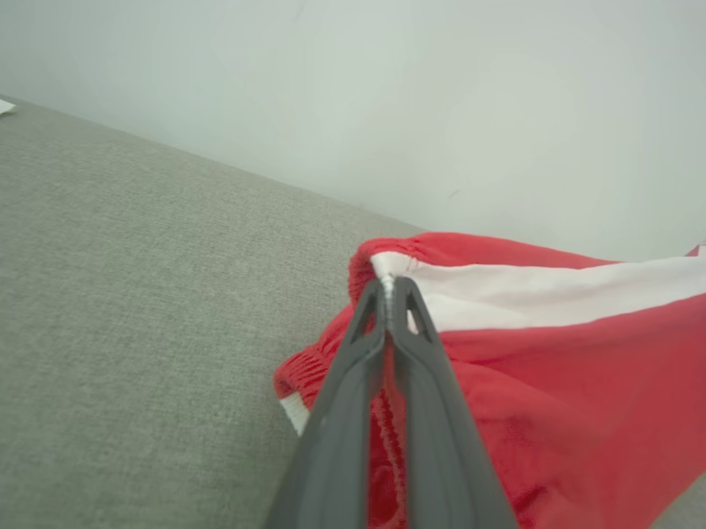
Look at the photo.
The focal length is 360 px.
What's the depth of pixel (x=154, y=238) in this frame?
8.6 in.

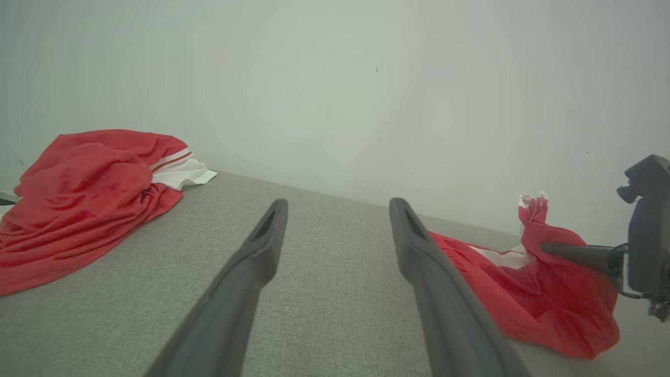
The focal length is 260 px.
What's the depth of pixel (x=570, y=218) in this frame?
26.8 in.

